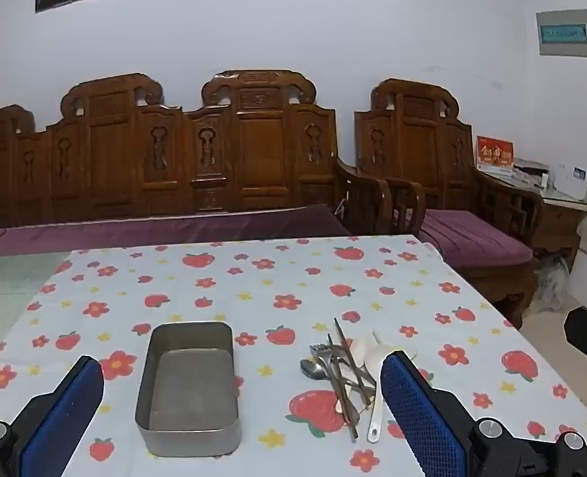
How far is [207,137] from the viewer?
1482 millimetres

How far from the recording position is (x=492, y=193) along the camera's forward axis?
1.545m

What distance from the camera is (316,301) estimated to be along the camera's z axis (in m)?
0.679

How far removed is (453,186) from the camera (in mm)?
1695

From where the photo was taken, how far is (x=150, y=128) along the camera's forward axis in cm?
142.7

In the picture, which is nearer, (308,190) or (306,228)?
(306,228)

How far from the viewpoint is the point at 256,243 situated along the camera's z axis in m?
0.924

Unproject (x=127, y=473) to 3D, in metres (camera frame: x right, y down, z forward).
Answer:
(-0.183, 0.272, 0.296)

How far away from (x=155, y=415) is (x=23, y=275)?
62.2 cm

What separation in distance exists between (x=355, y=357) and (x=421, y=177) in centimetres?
139.5

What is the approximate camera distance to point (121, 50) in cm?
131.2

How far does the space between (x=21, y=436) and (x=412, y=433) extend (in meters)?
0.106

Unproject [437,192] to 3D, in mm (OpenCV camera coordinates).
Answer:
(761, -243, 1696)

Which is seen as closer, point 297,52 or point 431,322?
point 431,322

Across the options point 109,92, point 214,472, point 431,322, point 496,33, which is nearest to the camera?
point 214,472

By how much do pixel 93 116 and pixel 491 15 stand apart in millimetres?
2300

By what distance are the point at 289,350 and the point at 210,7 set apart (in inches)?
60.25

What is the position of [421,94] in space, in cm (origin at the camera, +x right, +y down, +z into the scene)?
(67.9, -73.8, 159.9)

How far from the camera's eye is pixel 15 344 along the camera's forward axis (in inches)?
18.22

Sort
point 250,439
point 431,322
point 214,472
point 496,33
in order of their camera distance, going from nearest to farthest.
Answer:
1. point 214,472
2. point 250,439
3. point 431,322
4. point 496,33

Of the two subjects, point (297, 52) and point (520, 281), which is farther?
point (297, 52)

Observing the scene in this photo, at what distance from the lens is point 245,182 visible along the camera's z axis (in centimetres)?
153.5

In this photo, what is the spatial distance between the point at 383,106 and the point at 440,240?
760 mm
